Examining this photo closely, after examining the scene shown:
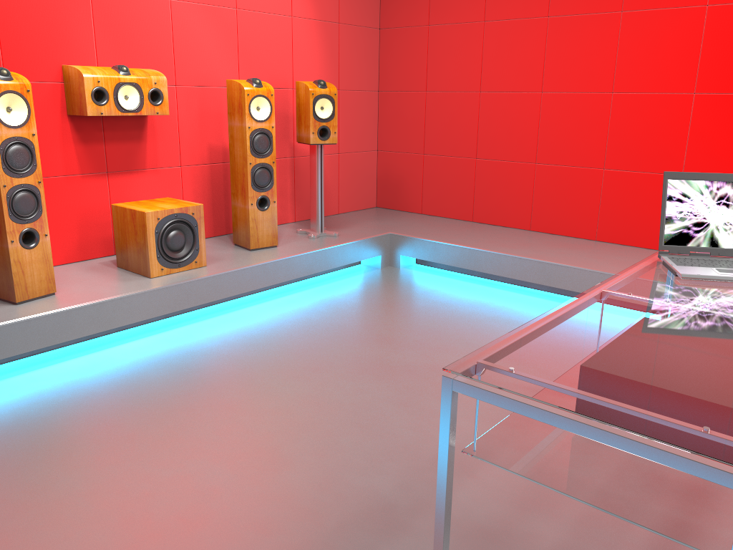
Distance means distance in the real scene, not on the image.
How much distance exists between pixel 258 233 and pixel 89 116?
1.17 m

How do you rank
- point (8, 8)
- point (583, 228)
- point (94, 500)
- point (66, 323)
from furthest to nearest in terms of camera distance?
point (583, 228)
point (8, 8)
point (66, 323)
point (94, 500)

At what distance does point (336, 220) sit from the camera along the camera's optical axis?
5.08 metres

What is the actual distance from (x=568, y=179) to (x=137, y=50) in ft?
9.68

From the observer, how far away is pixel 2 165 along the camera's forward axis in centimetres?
278

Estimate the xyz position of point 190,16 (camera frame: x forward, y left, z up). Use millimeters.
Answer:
(3956, 1095, 1613)

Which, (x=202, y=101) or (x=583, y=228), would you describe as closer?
(x=202, y=101)

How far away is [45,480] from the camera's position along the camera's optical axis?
2.04 m

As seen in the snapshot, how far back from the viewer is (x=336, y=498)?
196cm

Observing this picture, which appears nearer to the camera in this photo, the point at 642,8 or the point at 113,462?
the point at 113,462

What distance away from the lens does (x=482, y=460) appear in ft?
4.31

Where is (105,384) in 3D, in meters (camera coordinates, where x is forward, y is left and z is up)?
(2.72, 1.12, -0.47)

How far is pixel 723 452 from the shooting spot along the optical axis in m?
0.95

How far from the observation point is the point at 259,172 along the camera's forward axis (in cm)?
393

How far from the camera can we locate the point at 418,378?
9.24 ft

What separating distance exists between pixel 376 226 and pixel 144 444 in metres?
2.90

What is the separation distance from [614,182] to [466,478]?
2.90m

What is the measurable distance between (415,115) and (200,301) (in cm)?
266

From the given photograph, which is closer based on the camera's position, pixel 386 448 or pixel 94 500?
pixel 94 500

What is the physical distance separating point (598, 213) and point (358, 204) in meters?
2.01

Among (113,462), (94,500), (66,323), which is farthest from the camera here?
(66,323)

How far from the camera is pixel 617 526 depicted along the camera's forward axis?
6.10 ft

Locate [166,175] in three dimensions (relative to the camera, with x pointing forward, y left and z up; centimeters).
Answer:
(403, 127, 63)
